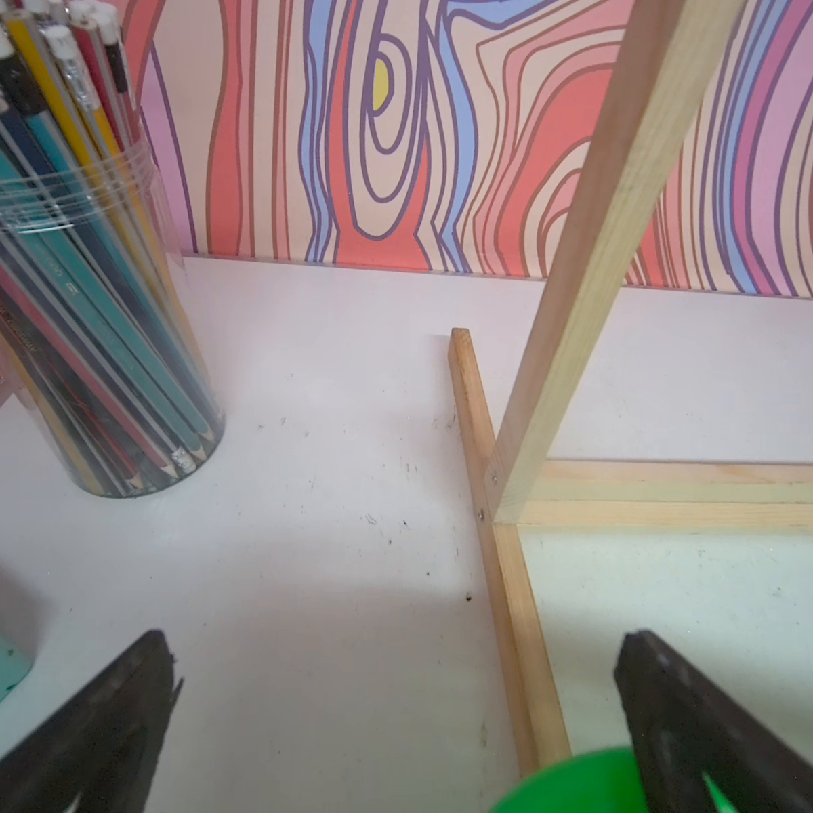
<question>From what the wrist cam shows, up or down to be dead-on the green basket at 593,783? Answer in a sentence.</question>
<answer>In this camera frame, the fingers aim at the green basket at 593,783 once they move down.</answer>
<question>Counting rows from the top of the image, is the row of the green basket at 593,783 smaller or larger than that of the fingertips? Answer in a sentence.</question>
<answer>The row number is larger for the green basket at 593,783.</answer>
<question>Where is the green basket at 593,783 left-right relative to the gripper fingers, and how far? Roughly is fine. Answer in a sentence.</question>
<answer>The arm's lateral step to align the jaws with the green basket at 593,783 is 4 cm to the right.</answer>
